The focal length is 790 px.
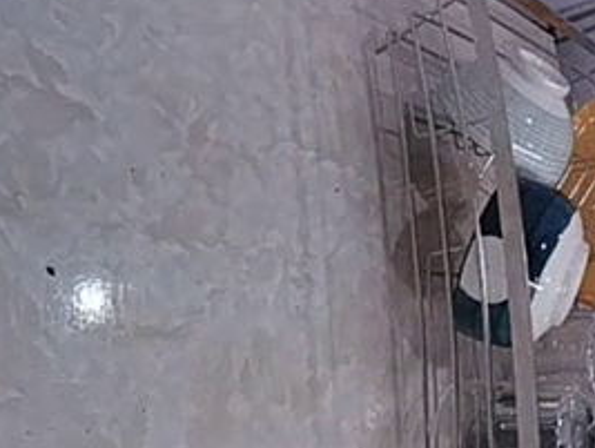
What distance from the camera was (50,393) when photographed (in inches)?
13.06

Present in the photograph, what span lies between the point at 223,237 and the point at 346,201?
11.6 cm

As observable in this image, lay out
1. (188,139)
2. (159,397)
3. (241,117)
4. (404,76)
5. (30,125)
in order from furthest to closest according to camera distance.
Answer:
(404,76)
(241,117)
(188,139)
(159,397)
(30,125)

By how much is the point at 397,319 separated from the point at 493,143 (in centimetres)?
14.2

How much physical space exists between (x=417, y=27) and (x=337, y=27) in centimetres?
11.3

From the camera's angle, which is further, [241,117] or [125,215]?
[241,117]

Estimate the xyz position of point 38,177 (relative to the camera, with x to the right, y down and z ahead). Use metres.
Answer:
(-0.118, -0.021, 0.347)

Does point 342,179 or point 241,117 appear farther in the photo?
point 342,179

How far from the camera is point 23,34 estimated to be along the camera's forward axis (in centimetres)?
35.3

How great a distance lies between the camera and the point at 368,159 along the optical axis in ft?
1.785

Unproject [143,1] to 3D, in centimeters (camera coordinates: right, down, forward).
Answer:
(-8.3, -12.3, 41.5)

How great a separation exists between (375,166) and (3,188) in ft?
0.937

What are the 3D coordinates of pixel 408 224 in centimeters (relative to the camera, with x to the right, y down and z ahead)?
(8.0, 0.1, 56.6)

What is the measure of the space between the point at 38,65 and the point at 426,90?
0.355 m

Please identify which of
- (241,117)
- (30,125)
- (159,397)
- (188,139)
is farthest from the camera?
(241,117)

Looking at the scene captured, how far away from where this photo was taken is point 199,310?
1.331 feet

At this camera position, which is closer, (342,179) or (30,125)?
(30,125)

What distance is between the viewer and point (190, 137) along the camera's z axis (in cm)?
42.3

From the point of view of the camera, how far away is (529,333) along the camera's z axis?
43.9cm

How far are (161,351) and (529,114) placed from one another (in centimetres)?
29.4

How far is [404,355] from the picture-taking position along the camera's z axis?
534 mm

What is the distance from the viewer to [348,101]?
0.541m

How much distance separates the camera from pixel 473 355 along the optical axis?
23.72 inches
